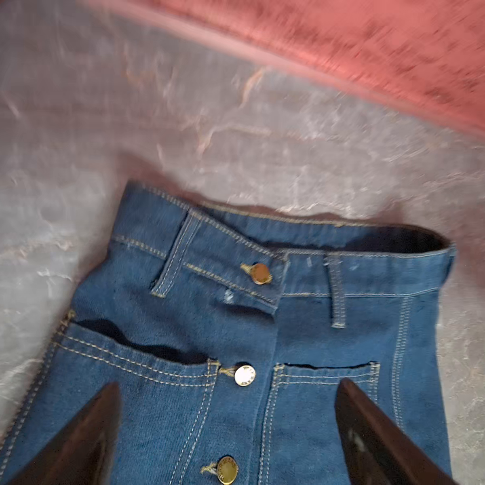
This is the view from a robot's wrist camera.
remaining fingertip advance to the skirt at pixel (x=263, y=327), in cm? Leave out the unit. 11
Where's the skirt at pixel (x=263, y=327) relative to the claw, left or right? right
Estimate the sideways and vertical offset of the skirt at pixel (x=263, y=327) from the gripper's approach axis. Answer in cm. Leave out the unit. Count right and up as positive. (3, -8)
